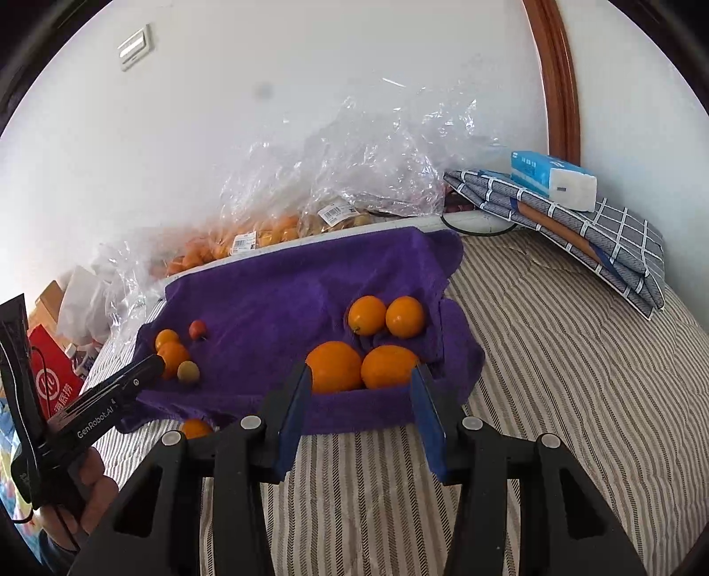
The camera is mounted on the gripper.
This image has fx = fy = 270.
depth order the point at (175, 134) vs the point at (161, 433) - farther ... the point at (175, 134)
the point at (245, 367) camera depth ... 236 millimetres
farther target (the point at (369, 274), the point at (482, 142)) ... the point at (482, 142)
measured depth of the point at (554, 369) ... 170 millimetres
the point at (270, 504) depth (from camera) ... 140 millimetres
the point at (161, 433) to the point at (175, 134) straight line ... 497 millimetres
